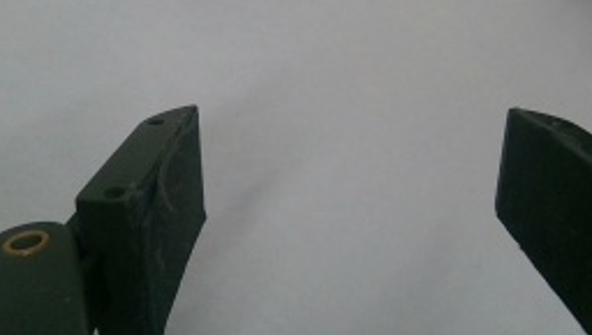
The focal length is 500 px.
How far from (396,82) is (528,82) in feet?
0.256

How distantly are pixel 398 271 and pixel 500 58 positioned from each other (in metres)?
0.125

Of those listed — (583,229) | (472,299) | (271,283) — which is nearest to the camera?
(583,229)

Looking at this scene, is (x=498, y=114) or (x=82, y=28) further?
(x=498, y=114)

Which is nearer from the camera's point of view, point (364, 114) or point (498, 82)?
point (364, 114)

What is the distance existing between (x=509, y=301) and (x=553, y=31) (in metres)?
0.156

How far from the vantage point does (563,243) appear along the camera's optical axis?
87 millimetres

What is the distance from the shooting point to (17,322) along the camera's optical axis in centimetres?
5.6

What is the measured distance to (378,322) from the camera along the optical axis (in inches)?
6.39

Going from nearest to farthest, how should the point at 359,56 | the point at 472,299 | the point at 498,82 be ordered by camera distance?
the point at 472,299 → the point at 359,56 → the point at 498,82

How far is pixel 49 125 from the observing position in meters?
0.146

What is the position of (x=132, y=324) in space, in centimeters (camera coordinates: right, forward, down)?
(-2.4, 7.7, 2.3)

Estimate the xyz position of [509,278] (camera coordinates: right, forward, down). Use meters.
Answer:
(0.080, 0.189, 0.041)

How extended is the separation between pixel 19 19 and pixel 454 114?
6.49 inches

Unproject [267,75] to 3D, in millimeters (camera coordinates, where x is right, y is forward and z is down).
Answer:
(-10, 181, -34)

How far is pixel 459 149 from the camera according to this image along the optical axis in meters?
0.204

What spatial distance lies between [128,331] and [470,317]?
0.438ft

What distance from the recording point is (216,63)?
0.175m

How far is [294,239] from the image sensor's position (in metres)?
0.162

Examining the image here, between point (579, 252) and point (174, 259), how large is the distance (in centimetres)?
6.8

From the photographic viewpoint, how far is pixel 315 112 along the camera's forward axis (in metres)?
0.183

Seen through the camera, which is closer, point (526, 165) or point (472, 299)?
point (526, 165)

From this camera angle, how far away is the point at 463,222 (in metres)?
0.190
